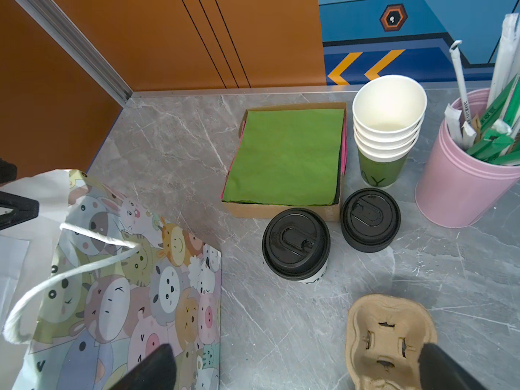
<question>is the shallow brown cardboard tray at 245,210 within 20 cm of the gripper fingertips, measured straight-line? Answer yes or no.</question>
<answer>No.</answer>
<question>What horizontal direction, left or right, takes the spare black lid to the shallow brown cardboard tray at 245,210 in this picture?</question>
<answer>Left.</answer>
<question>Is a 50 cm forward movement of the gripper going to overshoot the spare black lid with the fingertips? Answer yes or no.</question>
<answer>Yes.</answer>
